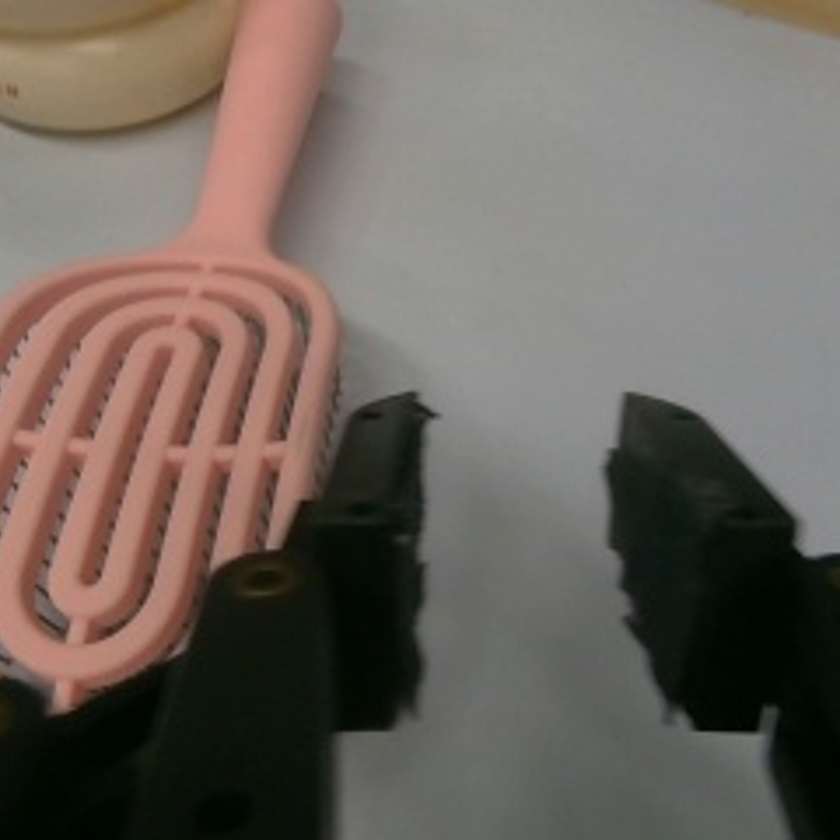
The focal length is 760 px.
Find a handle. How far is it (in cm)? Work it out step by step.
Position in the image: (239, 176)
Edge pixels: (217, 112), (302, 134)
Span in the image = sqrt((302 - 217)**2 + (134 - 112)**2) = 88 px
Actual span ~ 2.2 cm
Distance = focal length * actual span / span in the image = 760 * 2.2 / 88 = 19.0 cm
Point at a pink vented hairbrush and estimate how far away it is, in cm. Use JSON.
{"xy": [113, 463], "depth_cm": 13.8}
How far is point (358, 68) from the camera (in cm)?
25.8
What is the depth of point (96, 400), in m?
0.148
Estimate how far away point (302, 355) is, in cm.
15.7
